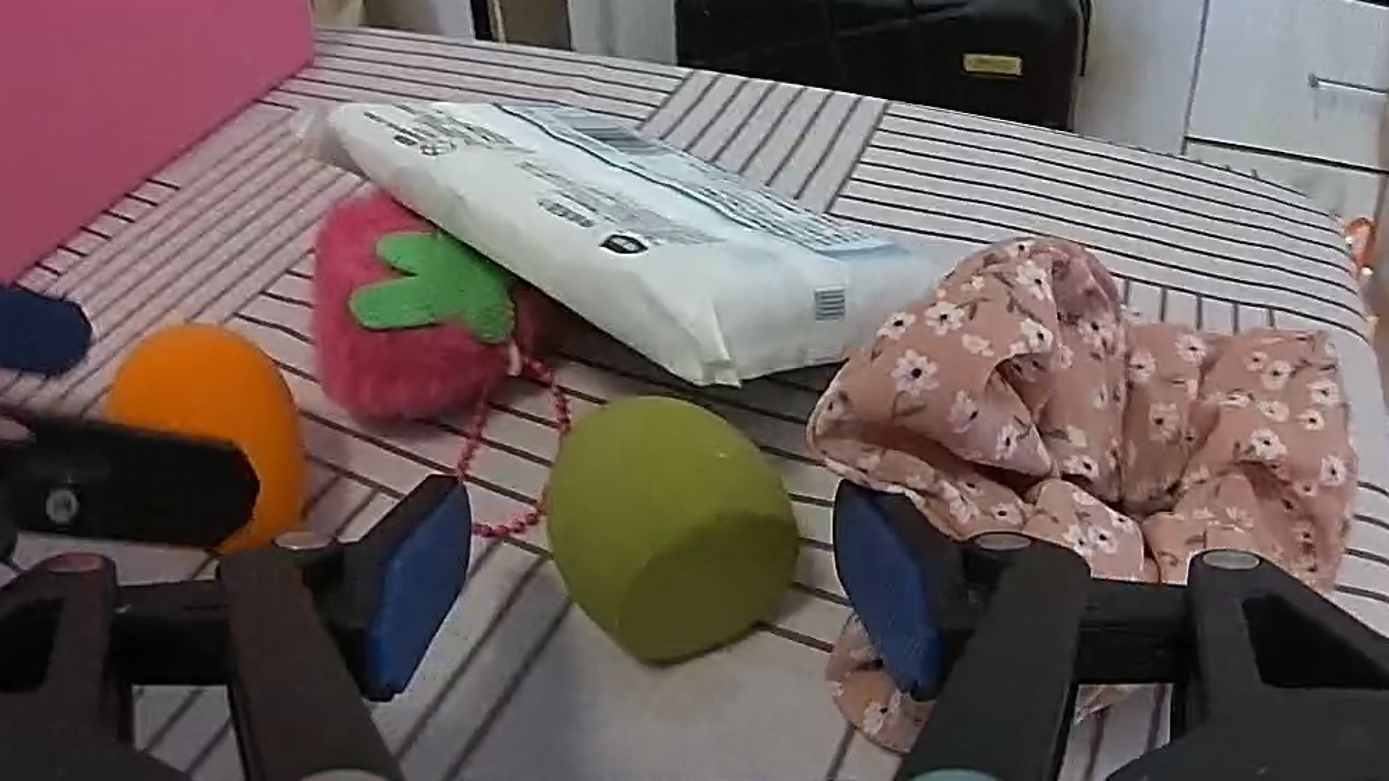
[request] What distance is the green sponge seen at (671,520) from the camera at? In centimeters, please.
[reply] 14 centimeters.
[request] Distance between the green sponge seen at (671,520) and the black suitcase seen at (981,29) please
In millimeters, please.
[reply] 714 millimeters.
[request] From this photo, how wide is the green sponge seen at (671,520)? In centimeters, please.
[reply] 4 centimeters.
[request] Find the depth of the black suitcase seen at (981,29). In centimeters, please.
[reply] 77 centimeters.
